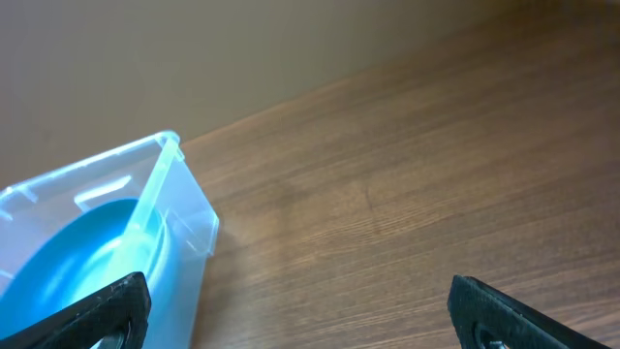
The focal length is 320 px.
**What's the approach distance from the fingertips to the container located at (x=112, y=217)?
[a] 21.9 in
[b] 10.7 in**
[b]

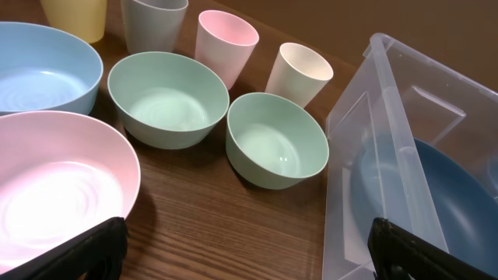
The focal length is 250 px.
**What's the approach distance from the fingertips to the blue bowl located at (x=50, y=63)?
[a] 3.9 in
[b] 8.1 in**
[b]

